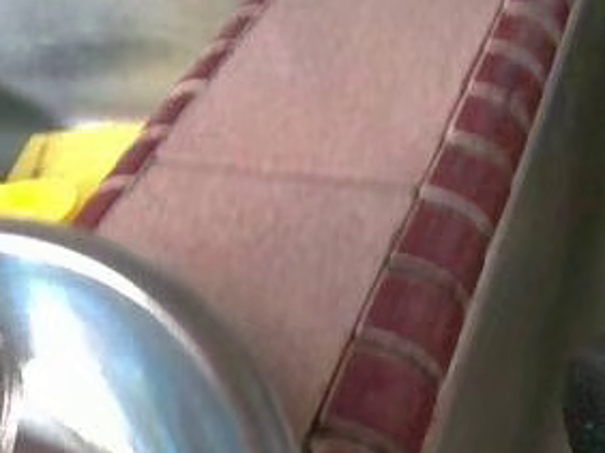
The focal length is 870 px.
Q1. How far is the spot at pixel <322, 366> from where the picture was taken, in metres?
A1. roughly 0.142 metres

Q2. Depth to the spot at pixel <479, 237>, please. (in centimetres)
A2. roughly 16.9 centimetres

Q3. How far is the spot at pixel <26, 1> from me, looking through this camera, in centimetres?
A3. roughly 42.5 centimetres

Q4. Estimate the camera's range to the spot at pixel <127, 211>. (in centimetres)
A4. roughly 18.5 centimetres

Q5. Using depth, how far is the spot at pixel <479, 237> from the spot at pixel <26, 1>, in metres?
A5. roughly 0.328 metres

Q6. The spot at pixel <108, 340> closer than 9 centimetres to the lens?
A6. no

